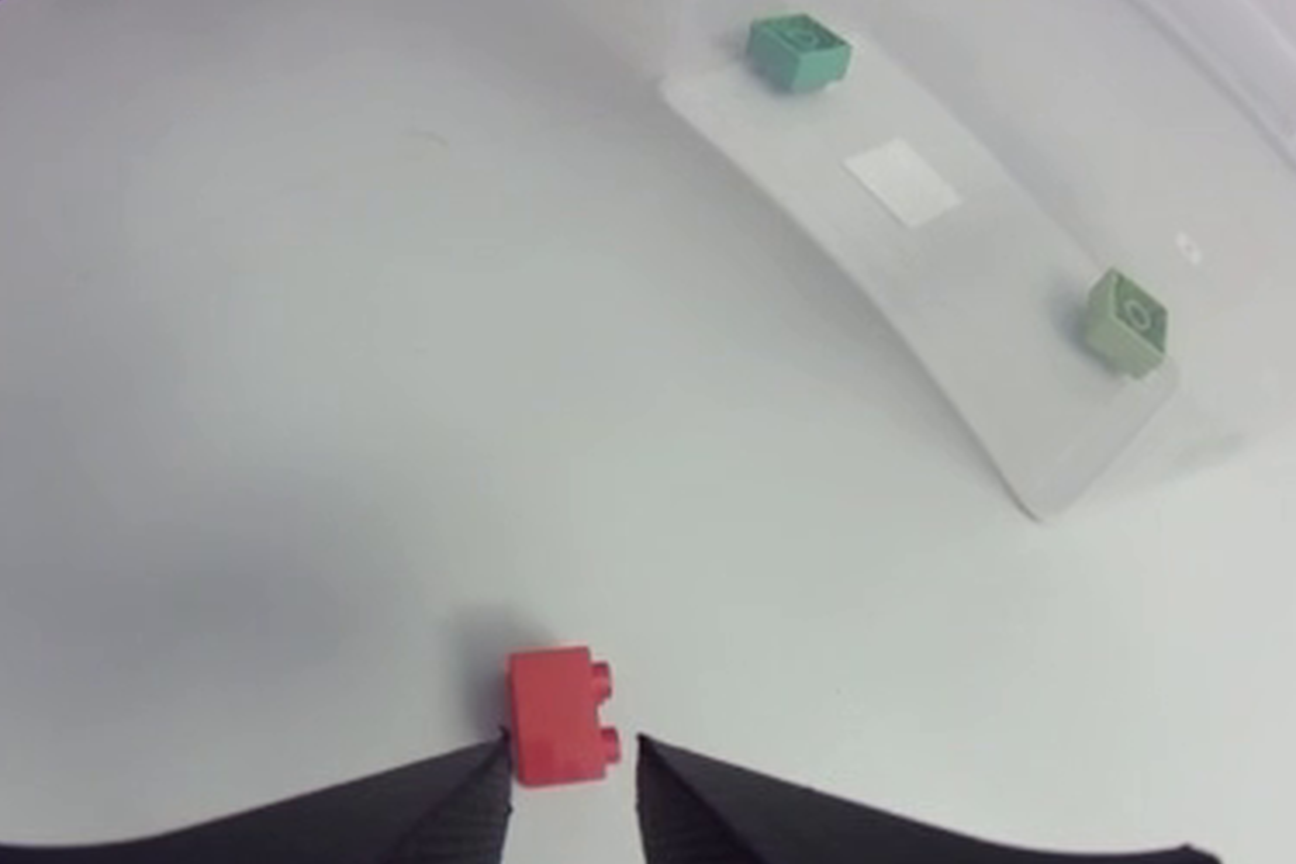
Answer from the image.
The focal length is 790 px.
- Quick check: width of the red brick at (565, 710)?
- 0.023 meters
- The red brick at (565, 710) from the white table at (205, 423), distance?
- 0.145 meters
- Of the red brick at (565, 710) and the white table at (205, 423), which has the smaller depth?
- The red brick
